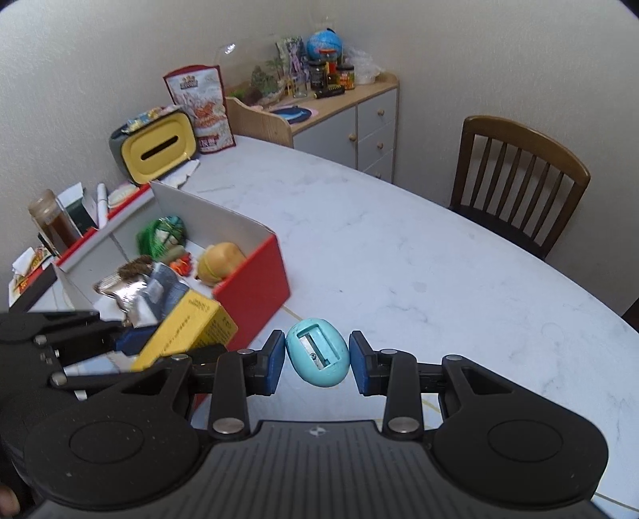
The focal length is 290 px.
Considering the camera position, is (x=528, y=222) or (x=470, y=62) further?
(x=528, y=222)

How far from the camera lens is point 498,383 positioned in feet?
0.226

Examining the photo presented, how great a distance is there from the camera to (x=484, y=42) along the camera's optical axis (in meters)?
0.638

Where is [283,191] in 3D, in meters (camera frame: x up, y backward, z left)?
(0.139, -0.547, 0.062)

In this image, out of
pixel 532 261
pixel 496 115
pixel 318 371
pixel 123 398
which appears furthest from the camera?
pixel 496 115

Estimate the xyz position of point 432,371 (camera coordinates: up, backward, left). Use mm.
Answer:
(-35, -89, -38)

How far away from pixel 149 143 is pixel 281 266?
0.480 m

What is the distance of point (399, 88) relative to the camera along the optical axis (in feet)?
3.174

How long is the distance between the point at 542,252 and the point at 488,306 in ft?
2.448

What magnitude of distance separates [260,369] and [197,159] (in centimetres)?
71.5

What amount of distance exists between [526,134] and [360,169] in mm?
592

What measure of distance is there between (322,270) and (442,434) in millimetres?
367

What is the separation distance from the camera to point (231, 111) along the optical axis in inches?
27.95

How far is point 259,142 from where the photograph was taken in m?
0.698

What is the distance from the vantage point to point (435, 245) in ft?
1.407

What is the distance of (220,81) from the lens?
0.555 m

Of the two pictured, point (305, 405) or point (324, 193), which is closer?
point (305, 405)

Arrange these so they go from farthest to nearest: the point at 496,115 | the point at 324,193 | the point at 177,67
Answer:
the point at 496,115
the point at 177,67
the point at 324,193

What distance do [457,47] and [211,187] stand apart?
897 mm

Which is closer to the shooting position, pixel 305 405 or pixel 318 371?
pixel 318 371

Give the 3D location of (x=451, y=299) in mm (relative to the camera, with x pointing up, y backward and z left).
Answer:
(-45, -366, -178)

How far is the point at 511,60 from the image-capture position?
24.49 inches

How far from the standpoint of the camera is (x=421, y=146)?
42.76 inches
